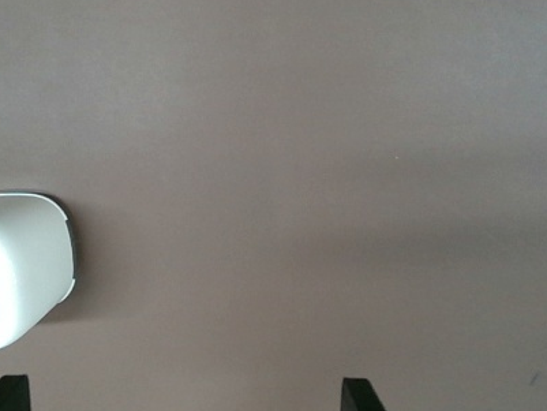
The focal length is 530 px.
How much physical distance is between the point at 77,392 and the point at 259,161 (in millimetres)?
356

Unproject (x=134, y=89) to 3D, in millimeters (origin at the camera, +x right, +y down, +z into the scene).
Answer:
(-154, -128, 572)

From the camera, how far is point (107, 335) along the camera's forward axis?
611mm

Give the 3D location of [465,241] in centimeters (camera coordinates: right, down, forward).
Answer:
(21.5, 4.0, 62.0)

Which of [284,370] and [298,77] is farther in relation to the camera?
[284,370]

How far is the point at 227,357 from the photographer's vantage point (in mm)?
623

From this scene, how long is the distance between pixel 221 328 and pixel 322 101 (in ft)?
0.929

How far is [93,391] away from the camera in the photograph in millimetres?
620

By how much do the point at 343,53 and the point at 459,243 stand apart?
24.9cm

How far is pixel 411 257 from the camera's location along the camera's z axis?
2.031 feet

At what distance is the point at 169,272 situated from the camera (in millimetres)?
605

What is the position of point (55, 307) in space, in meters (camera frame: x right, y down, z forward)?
(-0.259, 0.122, 0.602)

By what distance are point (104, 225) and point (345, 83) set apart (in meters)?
0.313

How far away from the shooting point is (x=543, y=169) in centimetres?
61.3

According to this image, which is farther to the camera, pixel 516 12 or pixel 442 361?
pixel 442 361

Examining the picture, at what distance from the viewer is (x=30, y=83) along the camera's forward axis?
56.4cm

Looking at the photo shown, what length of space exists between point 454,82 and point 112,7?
38.0 cm

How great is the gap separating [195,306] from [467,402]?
341 millimetres

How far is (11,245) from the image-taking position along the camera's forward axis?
453mm

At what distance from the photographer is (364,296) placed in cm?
62.2
